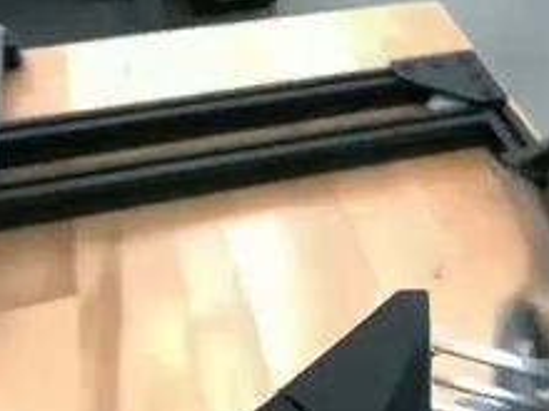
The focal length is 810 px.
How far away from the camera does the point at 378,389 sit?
0.075 meters

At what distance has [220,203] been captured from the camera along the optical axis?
1.544ft

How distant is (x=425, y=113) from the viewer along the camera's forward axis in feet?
1.597

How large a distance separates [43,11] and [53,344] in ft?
5.431

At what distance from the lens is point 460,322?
388mm

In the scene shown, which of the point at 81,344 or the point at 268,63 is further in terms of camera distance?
the point at 268,63

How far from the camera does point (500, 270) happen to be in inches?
16.17

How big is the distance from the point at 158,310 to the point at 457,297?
14.7cm

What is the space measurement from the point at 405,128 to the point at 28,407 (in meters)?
0.246

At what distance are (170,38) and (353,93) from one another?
0.163 meters

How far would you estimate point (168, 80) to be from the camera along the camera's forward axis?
1.856ft

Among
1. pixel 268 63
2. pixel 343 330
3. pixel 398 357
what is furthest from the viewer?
pixel 268 63

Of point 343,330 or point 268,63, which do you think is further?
point 268,63

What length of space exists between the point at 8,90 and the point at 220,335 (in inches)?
10.09

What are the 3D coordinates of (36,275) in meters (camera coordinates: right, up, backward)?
(-0.115, -0.035, -0.441)

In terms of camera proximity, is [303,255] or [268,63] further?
[268,63]

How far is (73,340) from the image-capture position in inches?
16.03

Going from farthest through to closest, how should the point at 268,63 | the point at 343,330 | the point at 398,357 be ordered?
the point at 268,63 > the point at 343,330 > the point at 398,357

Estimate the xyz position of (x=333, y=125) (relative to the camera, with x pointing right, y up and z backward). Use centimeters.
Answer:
(3.6, 4.8, -48.7)

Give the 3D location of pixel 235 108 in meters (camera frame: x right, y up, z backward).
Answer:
(-0.021, 0.059, -0.508)

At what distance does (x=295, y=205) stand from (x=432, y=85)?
0.397 ft

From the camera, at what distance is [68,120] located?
0.508m

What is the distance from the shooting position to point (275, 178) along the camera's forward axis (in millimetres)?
479
